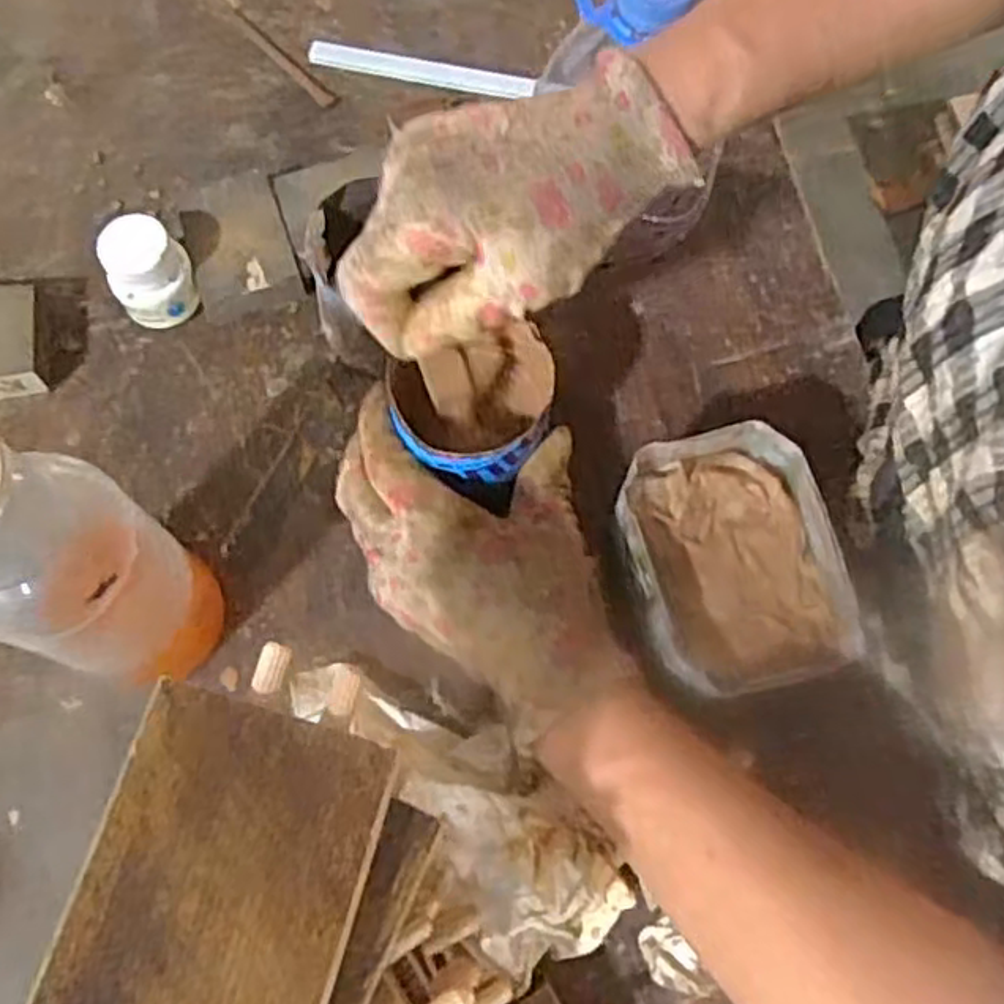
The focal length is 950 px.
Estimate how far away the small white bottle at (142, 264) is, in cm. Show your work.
Endpoints: (122, 214), (174, 328)
True size ≈ 6.2 cm
Size in the image = √((174 − 122)² + (328 − 214)²) = 125 px
Distance = focal length × true size / size in the image = 950 × 6.2 / 125 = 47.1 cm
